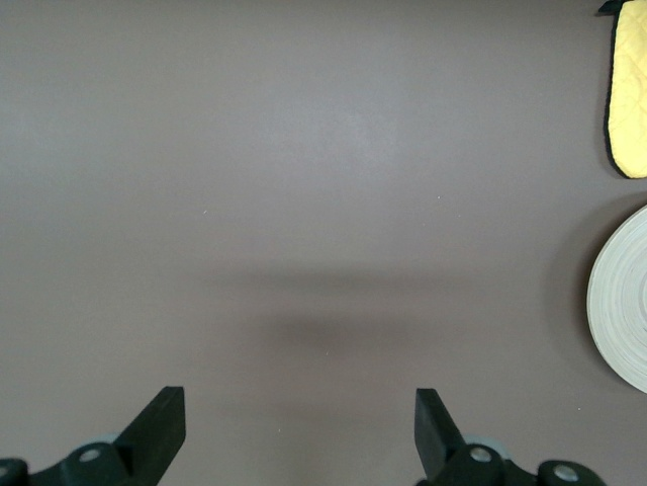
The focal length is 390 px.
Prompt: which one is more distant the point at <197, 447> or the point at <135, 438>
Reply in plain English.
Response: The point at <197, 447> is deeper.

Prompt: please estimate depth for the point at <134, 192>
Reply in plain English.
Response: Close to 57.6 cm.

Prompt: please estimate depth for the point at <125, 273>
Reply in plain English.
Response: The depth is 59.4 cm.

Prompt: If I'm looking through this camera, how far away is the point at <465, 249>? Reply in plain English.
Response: About 55.9 cm.

